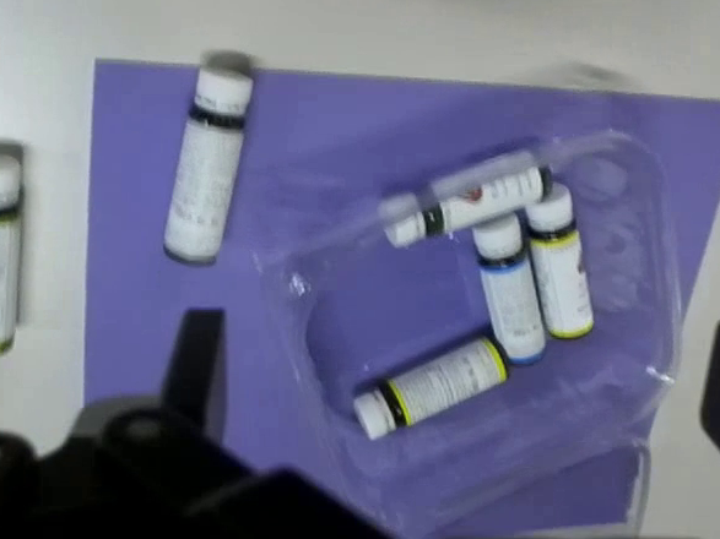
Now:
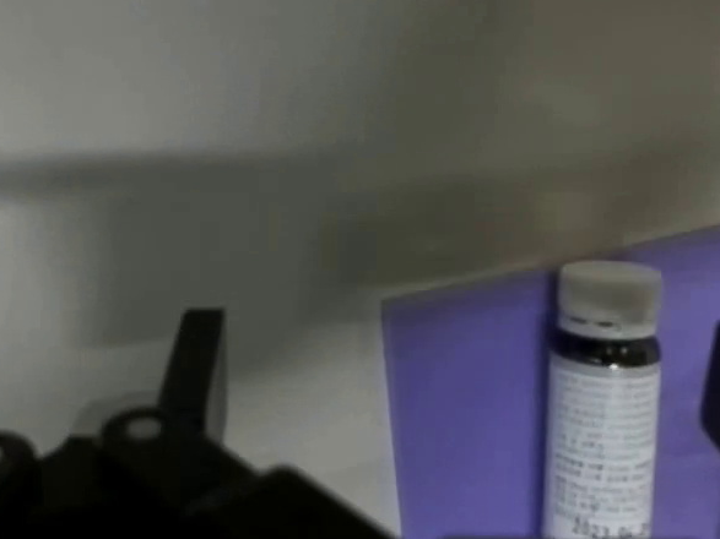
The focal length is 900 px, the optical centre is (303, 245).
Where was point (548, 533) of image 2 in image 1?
[170, 220]
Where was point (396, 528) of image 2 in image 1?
[83, 189]
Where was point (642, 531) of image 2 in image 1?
[215, 218]
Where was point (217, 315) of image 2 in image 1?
on the gripper
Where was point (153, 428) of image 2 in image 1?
on the gripper
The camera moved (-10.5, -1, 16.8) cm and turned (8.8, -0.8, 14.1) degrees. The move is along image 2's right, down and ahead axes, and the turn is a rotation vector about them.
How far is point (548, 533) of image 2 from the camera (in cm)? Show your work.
In image 1: (170, 220)
Lens distortion: small
Corrected for the turn = (170, 220) rotated by (-8.8, 0.8, -14.1) degrees = (196, 389)
Disparity in x = 196 - 548 = -352 px
Pixels from centre = 196 - 303 = -107 px
Depth = (focal length * move right - pixels from centre * move ahead) / disparity = (900 * (-10.5) - (-107) * 16.8) / (-352) = (-9450 - (-1797.6)) / (-352) = -7652.4 / (-352) = 21.7 cm
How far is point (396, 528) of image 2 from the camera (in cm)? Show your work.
In image 1: (83, 189)
Lens distortion: small
Corrected for the turn = (83, 189) rotated by (-8.8, 0.8, -14.1) degrees = (105, 380)
Disparity in x = 105 - 396 = -291 px
Pixels from centre = 105 - 303 = -198 px
Depth = (focal length * move right - pixels from centre * move ahead) / disparity = (900 * (-10.5) - (-198) * 16.8) / (-291) = (-9450 - (-3326.4)) / (-291) = -6123.6 / (-291) = 21.0 cm
